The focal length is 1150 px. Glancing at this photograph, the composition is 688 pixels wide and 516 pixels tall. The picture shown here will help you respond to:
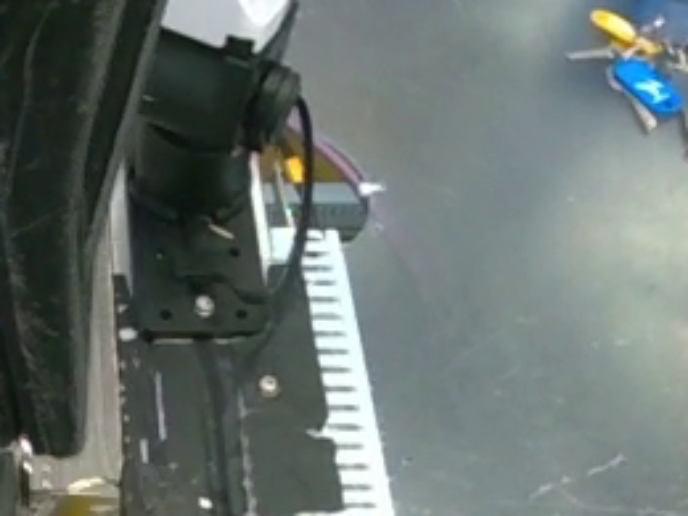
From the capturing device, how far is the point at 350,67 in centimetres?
74.7

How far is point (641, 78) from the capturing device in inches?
30.80

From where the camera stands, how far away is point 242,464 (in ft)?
1.838

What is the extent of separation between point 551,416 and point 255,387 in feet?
0.500

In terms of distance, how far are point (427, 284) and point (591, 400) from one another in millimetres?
103

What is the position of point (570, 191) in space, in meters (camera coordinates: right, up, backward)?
(0.127, 0.037, -0.720)

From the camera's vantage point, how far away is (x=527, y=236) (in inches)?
27.22

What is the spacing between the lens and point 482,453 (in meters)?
0.596

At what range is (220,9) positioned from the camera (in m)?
0.509

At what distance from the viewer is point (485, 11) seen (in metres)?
0.805

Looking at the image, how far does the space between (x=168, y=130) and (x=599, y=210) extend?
276 millimetres

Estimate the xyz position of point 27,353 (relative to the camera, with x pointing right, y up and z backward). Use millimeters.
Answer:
(-38, -12, -135)

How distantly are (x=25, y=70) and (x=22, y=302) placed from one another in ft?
0.099

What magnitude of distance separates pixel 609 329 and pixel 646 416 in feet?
0.177

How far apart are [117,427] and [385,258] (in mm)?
188

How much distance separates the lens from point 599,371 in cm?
64.5

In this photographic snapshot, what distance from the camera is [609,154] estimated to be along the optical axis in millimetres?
745

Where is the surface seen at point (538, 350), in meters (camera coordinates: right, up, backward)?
(0.099, -0.050, -0.644)

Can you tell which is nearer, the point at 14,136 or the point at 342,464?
the point at 14,136
